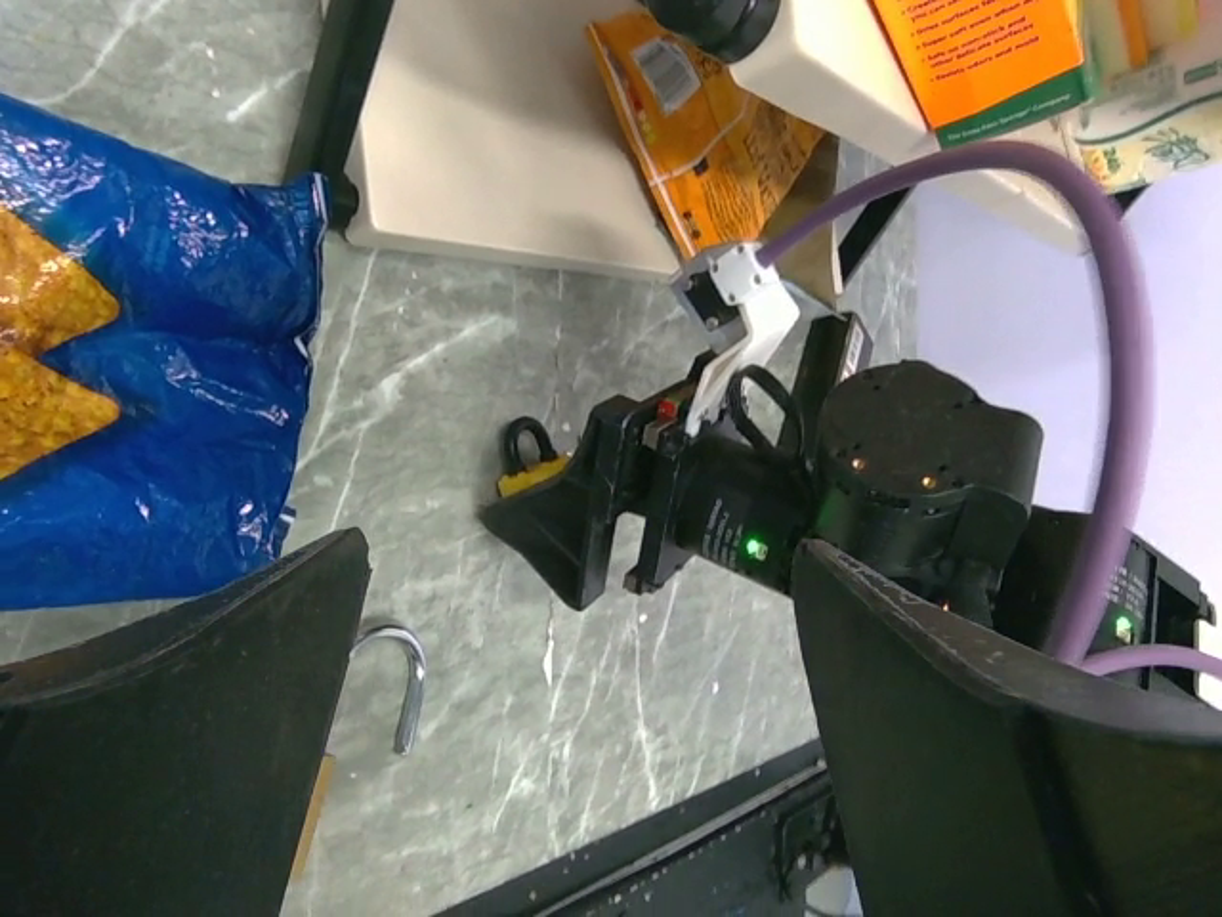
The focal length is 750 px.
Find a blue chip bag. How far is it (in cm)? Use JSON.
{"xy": [159, 507], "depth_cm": 24.4}
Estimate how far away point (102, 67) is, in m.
0.27
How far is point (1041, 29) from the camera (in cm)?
21.7
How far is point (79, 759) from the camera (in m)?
0.07
